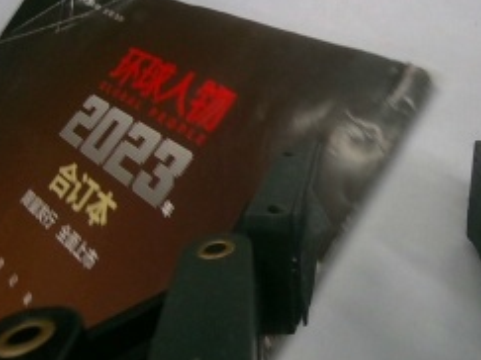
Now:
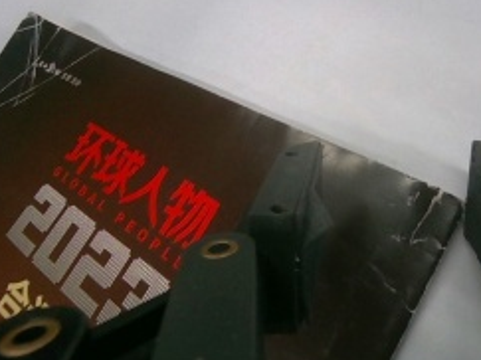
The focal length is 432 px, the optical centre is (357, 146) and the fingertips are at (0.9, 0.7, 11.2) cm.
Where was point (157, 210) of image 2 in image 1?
[184, 104]
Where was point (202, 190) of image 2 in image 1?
[223, 87]
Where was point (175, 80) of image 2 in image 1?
[205, 10]
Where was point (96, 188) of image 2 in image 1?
[134, 94]
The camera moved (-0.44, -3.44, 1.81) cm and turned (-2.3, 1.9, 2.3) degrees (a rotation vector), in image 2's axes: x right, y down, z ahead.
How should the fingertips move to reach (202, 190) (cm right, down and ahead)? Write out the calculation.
In image 1: (223, 87)
Lens distortion: small
With the camera's turn undone = (223, 87) rotated by (2.3, -1.9, -2.3) degrees = (204, 74)
Disparity in y = 74 - 190 = -116 px
Pixels from centre = 74 - 146 = -72 px
Depth = (focal length * move down - pixels from centre * move ahead) / disparity = (432 * (-3.44) - (-72) * 1.81) / (-116) = (-1486.08 - (-130.32)) / (-116) = -1355.76 / (-116) = 11.7 cm
Right of the camera = (x - centre x) * depth / focal length = (202 - 357) * 11.7 / 432 = -4.2 cm
Down from the camera = (y - centre y) * depth / focal length = (190 - 146) * 11.7 / 432 = 1.2 cm
From the fingertips = (right, down, depth) - fingertips = (-4.2, 1.2, 11.7) - (0.9, 0.7, 11.2) = (-5.1, 0.5, 0.5) cm
Is that point where the fingertips would close? no
